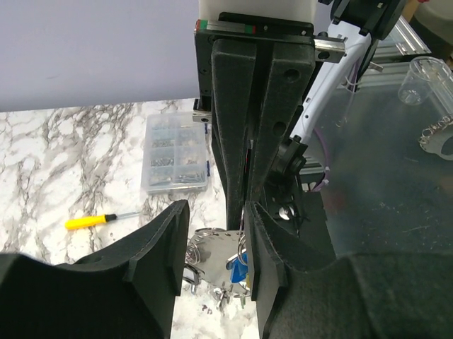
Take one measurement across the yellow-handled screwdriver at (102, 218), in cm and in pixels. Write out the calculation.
True size ≈ 14.3 cm
Edge pixels: (65, 226), (139, 212)
Apparent size = √((139 − 65)² + (226 − 212)²) = 75 px
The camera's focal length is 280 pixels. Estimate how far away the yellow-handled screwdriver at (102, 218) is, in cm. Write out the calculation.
Distance = focal length × true size / apparent size = 280 × 14.3 / 75 = 53.4 cm
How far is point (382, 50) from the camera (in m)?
0.846
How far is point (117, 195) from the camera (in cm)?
59.2
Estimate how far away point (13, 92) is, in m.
0.721
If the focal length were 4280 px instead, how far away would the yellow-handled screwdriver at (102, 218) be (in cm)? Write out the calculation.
Distance = focal length × true size / apparent size = 4280 × 14.3 / 75 = 816.1 cm
